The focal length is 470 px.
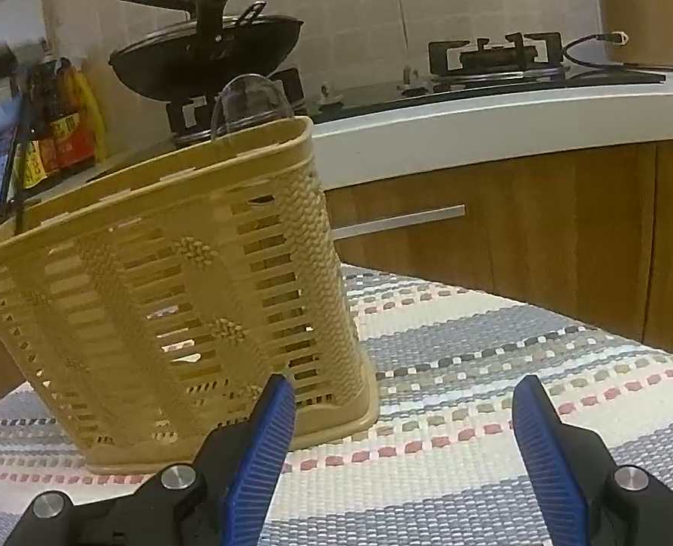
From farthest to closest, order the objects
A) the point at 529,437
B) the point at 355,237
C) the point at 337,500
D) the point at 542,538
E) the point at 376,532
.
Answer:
the point at 355,237
the point at 337,500
the point at 376,532
the point at 542,538
the point at 529,437

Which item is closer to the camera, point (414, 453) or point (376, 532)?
point (376, 532)

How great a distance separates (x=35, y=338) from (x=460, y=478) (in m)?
0.215

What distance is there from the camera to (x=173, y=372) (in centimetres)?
20.7

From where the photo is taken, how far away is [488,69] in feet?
1.985

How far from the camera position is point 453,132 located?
1.274 feet

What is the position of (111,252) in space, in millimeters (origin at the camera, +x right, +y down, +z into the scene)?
(-92, -8, 174)

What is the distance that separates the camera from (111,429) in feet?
0.741

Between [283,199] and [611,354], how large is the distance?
0.197 m

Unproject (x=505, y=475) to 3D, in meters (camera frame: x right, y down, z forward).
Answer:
(0.074, 0.092, 0.187)

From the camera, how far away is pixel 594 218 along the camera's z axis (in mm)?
434

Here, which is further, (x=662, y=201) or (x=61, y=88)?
(x=61, y=88)

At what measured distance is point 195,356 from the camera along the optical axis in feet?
0.667

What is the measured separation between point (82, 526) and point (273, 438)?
0.156 ft

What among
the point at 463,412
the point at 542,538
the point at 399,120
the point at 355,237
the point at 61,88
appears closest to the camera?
the point at 542,538

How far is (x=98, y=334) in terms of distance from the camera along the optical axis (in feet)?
0.638

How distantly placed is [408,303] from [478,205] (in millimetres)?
161

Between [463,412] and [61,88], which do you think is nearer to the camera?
[463,412]

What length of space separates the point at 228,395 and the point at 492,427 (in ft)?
0.425

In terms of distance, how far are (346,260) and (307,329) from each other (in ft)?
0.830

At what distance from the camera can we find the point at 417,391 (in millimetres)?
249

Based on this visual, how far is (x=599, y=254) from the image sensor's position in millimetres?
455

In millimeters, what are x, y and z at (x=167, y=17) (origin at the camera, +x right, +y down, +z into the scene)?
(-387, -545, 860)
